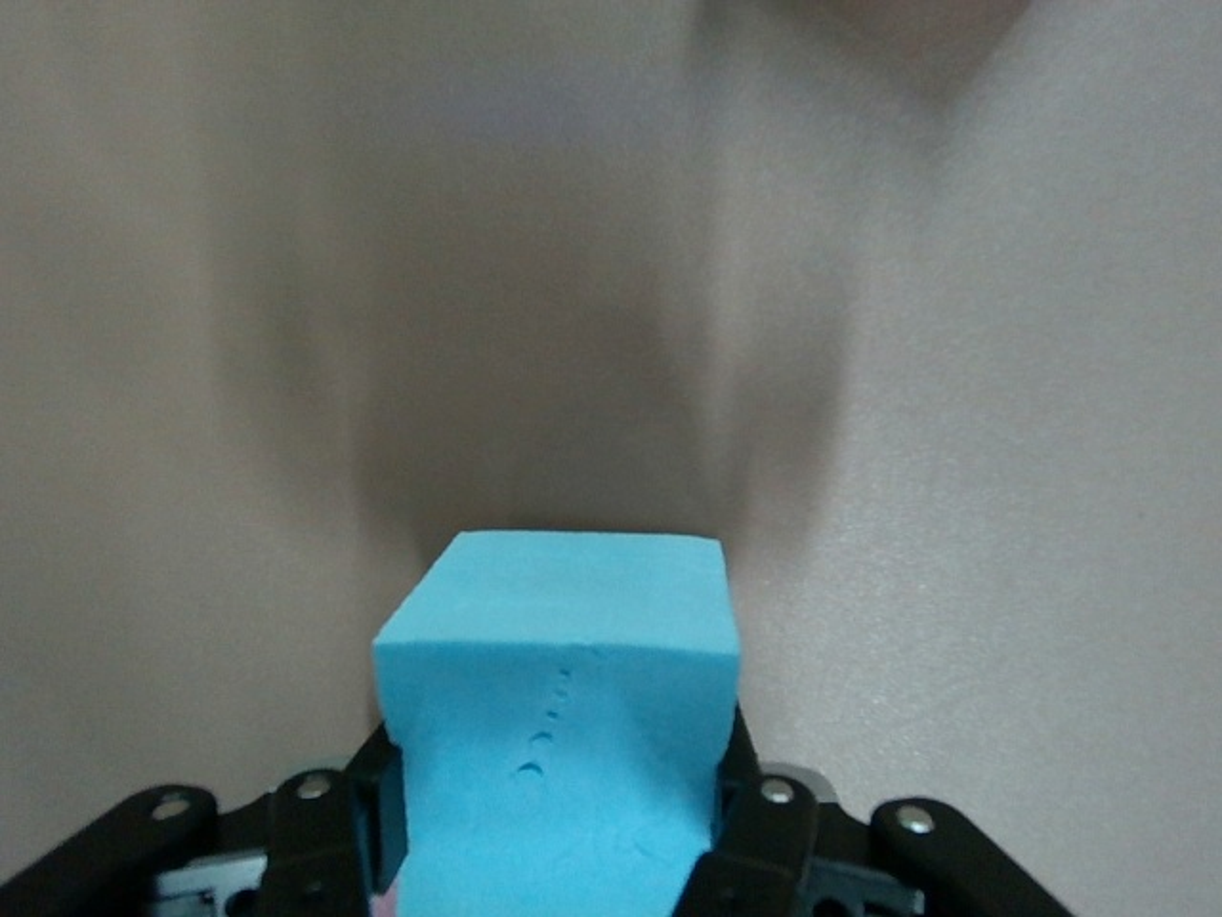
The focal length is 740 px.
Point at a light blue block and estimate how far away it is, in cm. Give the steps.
Location: (558, 667)
Edges: (388, 724), (732, 724)
Size in the image = 732 - 388 = 344 px
Actual size ≈ 5.6 cm
Distance = focal length × actual size / size in the image = 740 × 5.6 / 344 = 12.0 cm
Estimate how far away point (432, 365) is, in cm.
17.4
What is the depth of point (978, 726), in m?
0.18
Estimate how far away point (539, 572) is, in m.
0.14
